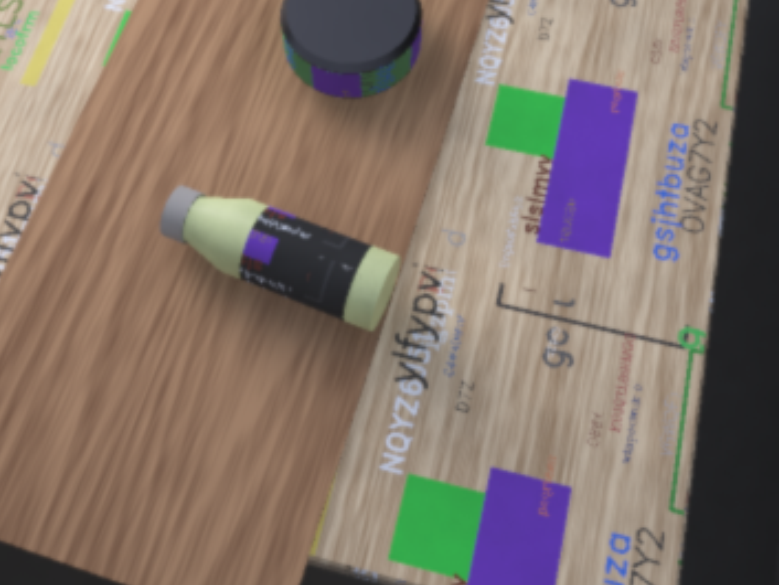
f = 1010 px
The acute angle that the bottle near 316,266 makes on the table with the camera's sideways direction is 23°.
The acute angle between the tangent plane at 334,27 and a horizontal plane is 0°.
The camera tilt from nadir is 22°.
